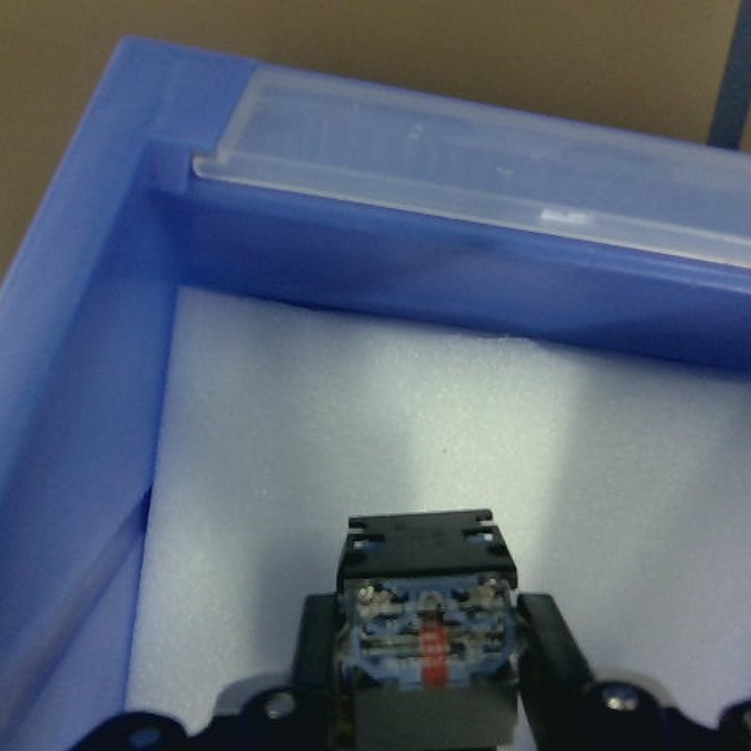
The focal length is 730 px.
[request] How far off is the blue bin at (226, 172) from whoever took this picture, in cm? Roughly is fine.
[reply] 13
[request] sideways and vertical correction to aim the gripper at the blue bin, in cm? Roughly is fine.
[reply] 4 left, 10 up
